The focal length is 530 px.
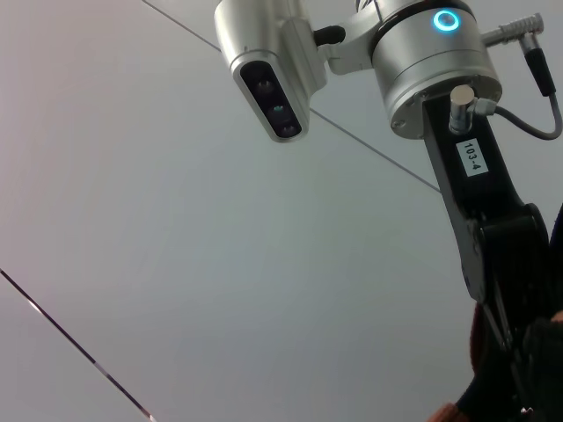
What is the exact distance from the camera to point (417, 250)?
0.577 metres

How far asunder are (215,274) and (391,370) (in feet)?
0.663

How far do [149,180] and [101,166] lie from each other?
0.063m

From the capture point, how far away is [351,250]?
0.580m

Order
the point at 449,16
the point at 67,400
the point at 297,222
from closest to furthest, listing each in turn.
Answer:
the point at 449,16 → the point at 67,400 → the point at 297,222

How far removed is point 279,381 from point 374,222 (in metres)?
0.202

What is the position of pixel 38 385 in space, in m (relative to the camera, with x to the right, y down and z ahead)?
(-0.229, 0.167, 0.522)

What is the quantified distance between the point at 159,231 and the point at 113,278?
70 millimetres

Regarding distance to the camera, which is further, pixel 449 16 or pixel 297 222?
pixel 297 222

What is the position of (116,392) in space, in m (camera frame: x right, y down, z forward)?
(-0.153, 0.173, 0.519)

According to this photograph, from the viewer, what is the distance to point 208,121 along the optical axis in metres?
0.678

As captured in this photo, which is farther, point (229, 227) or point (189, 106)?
point (189, 106)

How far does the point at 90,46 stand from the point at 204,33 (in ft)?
0.522

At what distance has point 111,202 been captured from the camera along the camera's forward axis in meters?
0.621

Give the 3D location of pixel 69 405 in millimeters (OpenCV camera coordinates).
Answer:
(-194, 182, 511)

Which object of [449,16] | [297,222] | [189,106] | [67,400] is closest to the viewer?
[449,16]

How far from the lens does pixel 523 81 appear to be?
2.251 feet

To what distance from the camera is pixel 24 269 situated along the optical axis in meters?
0.581

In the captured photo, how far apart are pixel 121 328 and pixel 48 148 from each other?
26.0 cm

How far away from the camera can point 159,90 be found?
707mm

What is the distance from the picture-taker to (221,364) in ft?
1.720

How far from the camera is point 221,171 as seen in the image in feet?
2.095

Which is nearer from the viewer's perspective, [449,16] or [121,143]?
[449,16]
